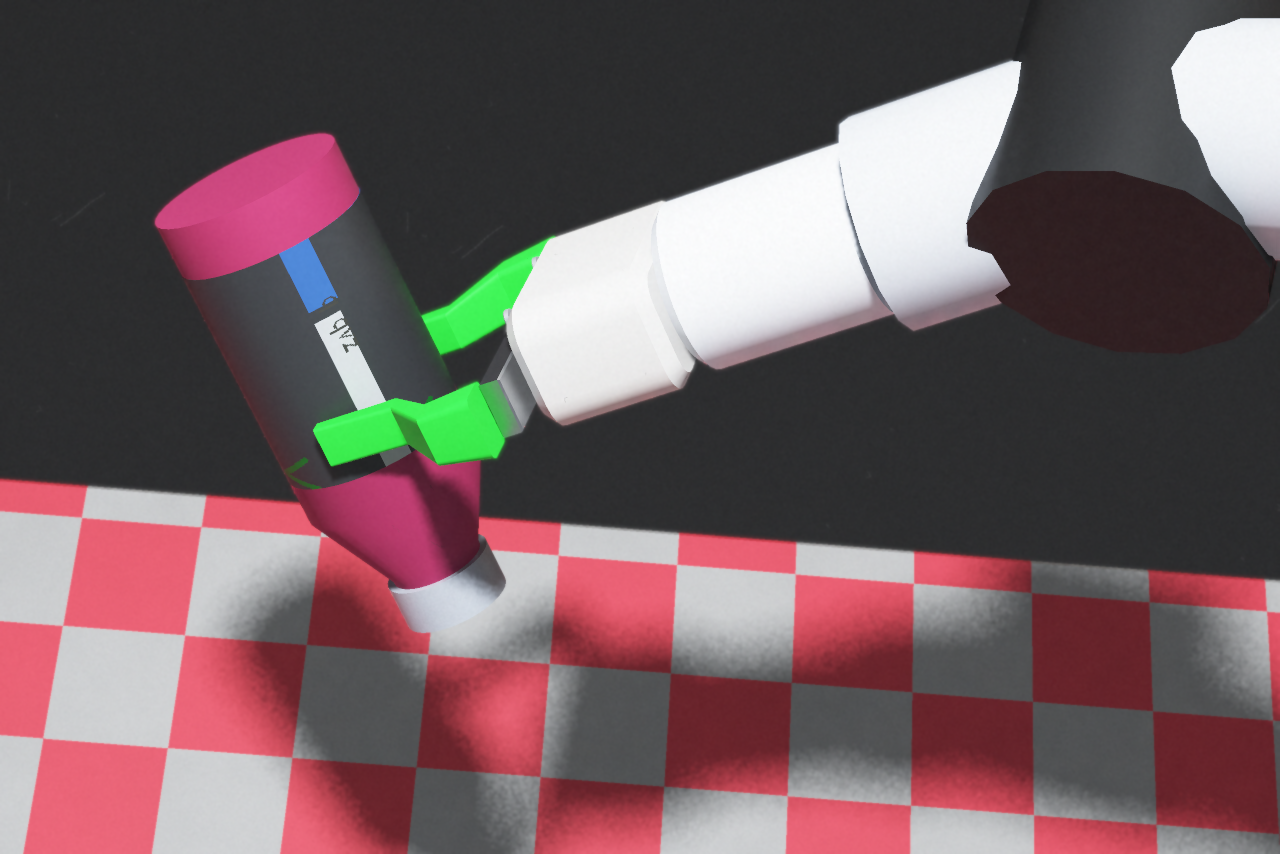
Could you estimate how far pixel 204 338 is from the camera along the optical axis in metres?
2.102

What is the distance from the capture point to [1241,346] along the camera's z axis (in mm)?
2151

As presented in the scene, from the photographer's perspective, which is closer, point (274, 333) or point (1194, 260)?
point (1194, 260)

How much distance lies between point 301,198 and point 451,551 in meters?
0.108

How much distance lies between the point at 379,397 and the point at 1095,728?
15.49 inches

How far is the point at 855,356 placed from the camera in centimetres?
212.7

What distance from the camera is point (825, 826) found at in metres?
1.008

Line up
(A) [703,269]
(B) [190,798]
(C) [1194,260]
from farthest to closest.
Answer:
(B) [190,798]
(A) [703,269]
(C) [1194,260]

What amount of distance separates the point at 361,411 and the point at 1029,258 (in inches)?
6.97

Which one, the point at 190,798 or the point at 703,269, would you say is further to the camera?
the point at 190,798

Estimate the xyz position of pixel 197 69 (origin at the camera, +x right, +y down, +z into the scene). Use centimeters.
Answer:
(-34.6, -28.0, 222.0)

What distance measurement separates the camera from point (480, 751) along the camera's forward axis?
39.93 inches

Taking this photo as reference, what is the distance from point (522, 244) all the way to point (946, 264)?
1486 mm

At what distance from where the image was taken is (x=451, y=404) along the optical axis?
2.297ft

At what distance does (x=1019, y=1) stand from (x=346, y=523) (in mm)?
1638

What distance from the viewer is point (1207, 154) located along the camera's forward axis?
64.5 centimetres

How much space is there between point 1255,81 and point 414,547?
0.257 m

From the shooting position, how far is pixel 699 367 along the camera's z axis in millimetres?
2115

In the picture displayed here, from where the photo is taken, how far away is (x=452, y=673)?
40.49 inches

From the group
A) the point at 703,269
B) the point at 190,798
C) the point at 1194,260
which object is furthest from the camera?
the point at 190,798

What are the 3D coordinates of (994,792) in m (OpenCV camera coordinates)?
(0.127, 0.131, 1.018)

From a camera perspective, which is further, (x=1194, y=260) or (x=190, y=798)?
(x=190, y=798)

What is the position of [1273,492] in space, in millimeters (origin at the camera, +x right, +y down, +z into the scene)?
(467, 48, 2091)
